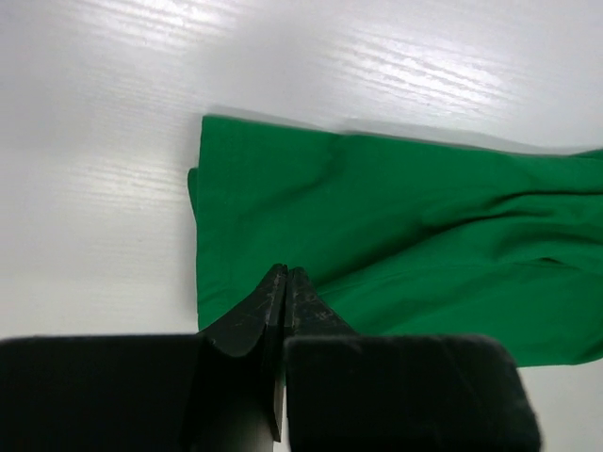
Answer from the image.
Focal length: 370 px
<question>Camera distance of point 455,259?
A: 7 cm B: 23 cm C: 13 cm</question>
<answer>B</answer>
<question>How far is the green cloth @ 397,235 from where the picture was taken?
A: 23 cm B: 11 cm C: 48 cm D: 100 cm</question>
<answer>A</answer>
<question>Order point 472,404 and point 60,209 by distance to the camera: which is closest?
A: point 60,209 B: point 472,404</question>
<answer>B</answer>
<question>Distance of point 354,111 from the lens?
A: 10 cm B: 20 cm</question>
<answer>B</answer>
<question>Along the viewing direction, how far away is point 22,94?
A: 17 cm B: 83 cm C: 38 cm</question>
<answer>A</answer>
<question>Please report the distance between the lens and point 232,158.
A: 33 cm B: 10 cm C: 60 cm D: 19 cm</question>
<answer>D</answer>
